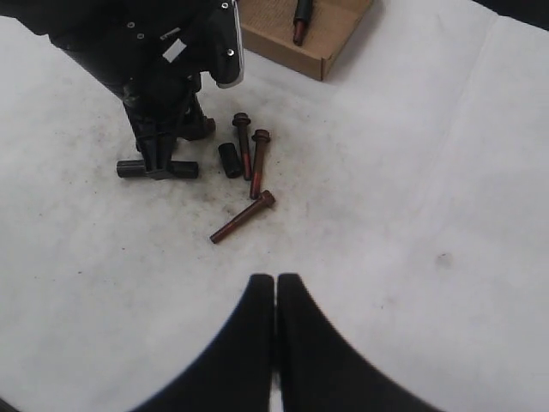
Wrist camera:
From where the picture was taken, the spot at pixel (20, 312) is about 401 millimetres away.
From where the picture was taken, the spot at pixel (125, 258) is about 412 millimetres away.
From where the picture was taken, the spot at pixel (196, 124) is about 408 millimetres away.
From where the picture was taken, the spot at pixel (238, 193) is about 429 millimetres away.
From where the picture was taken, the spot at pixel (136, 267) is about 408 millimetres away.
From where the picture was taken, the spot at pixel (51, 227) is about 430 millimetres away.
